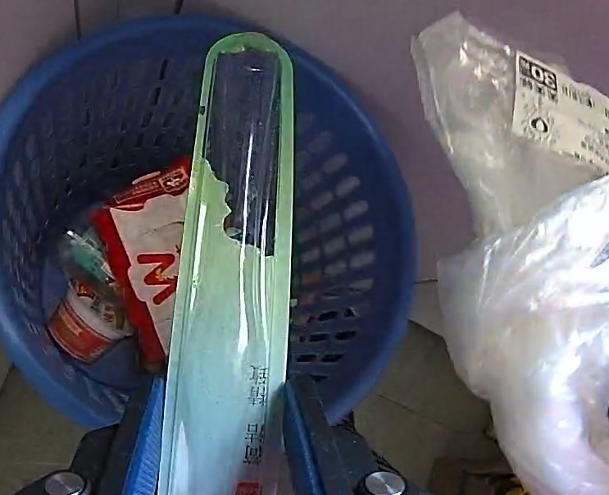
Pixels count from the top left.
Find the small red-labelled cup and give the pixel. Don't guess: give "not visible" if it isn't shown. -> 82,321
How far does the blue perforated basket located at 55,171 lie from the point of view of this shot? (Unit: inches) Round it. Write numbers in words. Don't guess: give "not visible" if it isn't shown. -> thirteen inches
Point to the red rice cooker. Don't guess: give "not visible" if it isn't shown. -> not visible
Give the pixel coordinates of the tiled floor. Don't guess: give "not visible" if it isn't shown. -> 20,466
